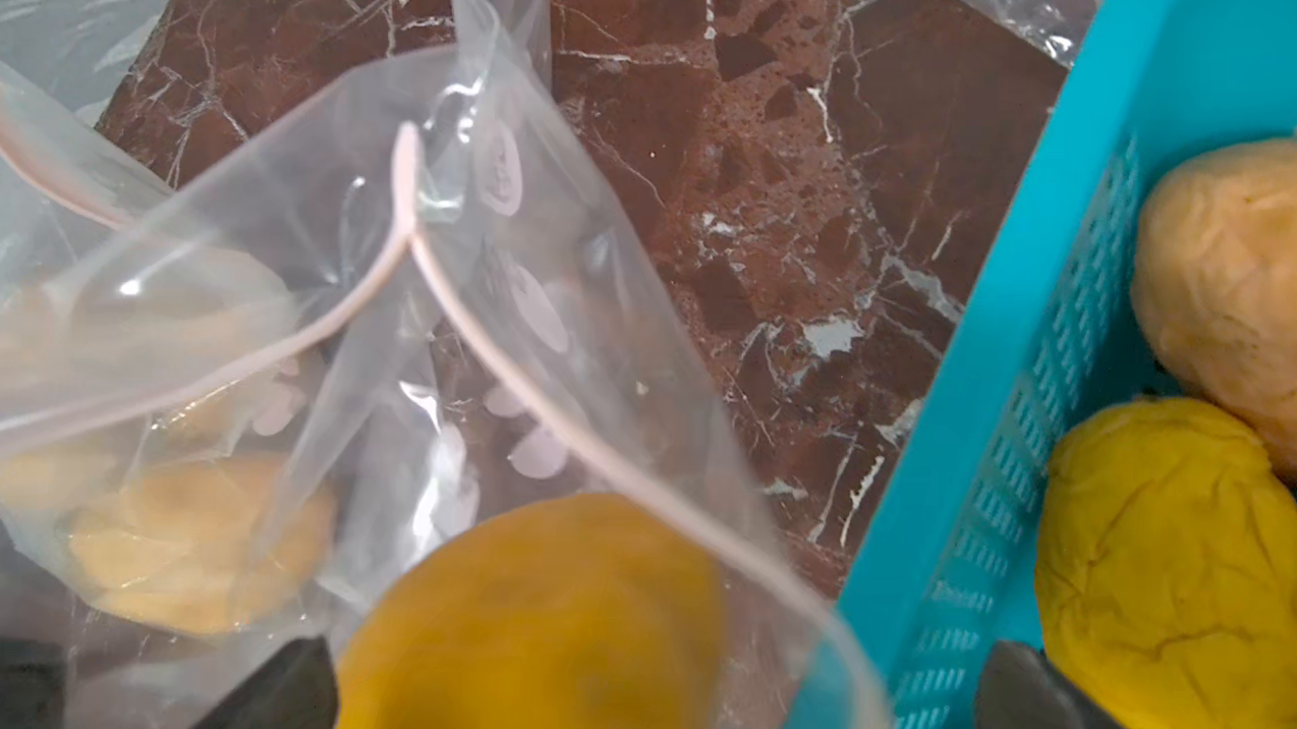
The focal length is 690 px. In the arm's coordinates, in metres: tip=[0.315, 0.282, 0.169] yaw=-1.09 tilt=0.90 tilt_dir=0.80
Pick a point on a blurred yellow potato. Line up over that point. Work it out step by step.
Blurred yellow potato: pixel (531, 698)
Spot straight below the gripper: (826, 615)
Gap right in the image ≈ -0.019 m
Gap up in the image ≈ -0.004 m
Image right, in the arm's axes = (cos(yaw), sin(yaw)) = (cos(-1.09), sin(-1.09)) = (0.462, -0.887)
Image up, in the arm's axes = (-sin(yaw), cos(yaw)) = (0.887, 0.462)
Move = gap right × image right + gap up × image up = -0.019 × (0.462, -0.887) + (-0.004) × (0.887, 0.462) = (-0.012, 0.015) m
Goal = tip + move = (0.315, 0.282) + (-0.012, 0.015) = (0.303, 0.297) m
Distance to move = √((-0.012)² + 0.015²) = 0.019 m
Lined up before the move (within 0.02 m)? 0.019 < 0.02, so yes
